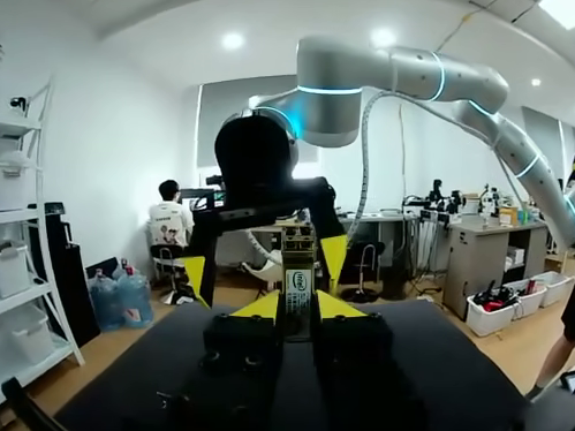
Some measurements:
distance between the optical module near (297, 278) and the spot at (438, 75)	16.0 inches
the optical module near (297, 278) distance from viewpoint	4.0 inches
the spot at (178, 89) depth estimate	113.0 inches
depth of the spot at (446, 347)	13.4 inches
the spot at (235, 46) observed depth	80.2 inches
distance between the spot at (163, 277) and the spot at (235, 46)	106.4 inches
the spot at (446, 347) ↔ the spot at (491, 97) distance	20.1 inches
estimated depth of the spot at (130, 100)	79.6 inches
